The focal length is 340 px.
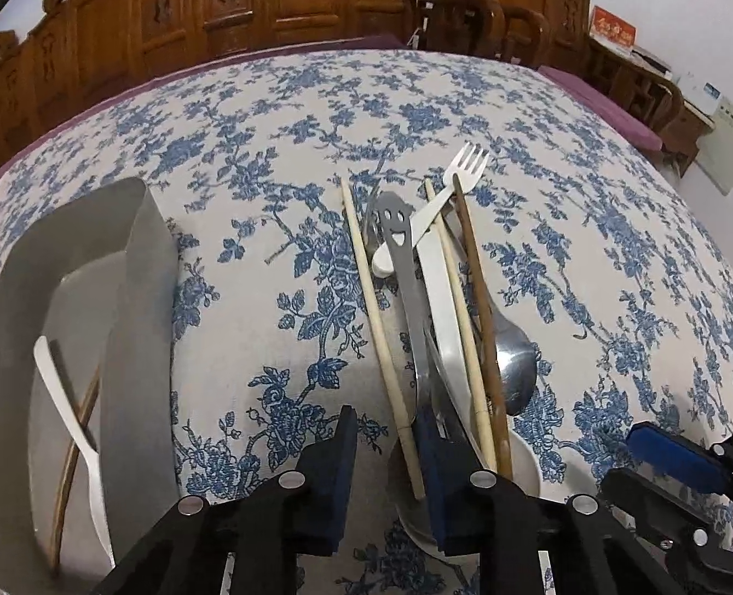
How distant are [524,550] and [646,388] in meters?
0.17

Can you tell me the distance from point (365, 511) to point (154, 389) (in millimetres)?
103

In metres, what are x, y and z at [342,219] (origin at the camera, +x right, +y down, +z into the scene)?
(-0.015, -0.048, 0.202)

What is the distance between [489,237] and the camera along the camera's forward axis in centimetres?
20.1

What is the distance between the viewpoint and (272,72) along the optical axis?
14.65 inches

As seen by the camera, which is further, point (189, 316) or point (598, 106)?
point (598, 106)

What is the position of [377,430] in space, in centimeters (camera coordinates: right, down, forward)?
(0.4, 5.5, 13.3)

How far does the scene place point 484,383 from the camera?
0.428 feet

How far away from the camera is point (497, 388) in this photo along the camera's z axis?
0.415 feet

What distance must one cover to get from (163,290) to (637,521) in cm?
23.5

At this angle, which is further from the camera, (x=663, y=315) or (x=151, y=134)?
(x=151, y=134)

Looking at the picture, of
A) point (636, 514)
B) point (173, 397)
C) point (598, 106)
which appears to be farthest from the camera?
point (598, 106)

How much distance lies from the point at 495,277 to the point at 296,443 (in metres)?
0.14

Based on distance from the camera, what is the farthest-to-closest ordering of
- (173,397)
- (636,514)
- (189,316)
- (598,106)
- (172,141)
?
(598,106)
(172,141)
(189,316)
(173,397)
(636,514)

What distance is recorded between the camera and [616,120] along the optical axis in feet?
2.21

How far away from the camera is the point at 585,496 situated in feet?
0.19

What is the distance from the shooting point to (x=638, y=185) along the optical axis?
28.2 cm

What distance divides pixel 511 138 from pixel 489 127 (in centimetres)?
2.5

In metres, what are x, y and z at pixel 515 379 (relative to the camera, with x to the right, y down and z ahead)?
(0.071, 0.038, 0.145)

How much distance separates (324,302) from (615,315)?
7.11 inches

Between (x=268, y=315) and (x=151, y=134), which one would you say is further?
(x=151, y=134)

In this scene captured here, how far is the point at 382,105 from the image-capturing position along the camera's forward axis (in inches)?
11.99

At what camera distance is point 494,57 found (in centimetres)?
54.5
